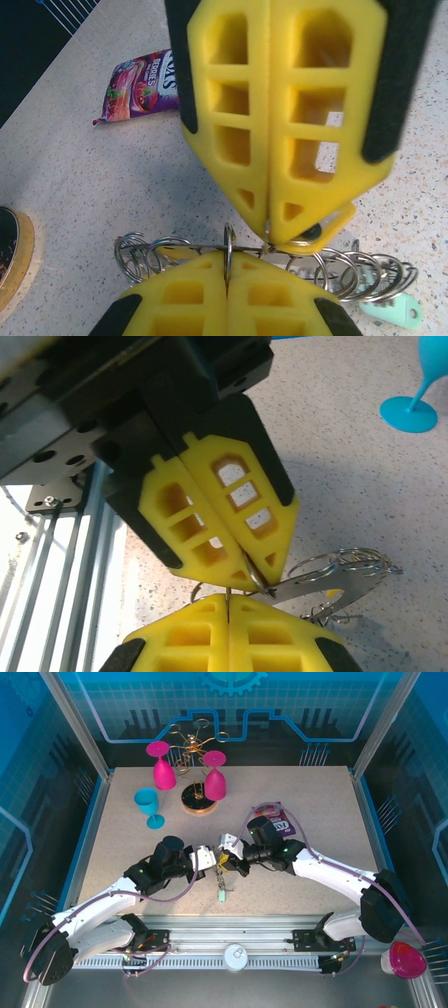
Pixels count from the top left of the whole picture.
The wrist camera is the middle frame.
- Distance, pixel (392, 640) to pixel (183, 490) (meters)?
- ~0.248 m
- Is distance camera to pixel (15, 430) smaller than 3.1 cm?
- No
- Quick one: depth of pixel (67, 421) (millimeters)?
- ~74 mm
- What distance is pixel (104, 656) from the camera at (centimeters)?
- ~24.3 cm
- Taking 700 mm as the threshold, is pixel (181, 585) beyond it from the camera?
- No
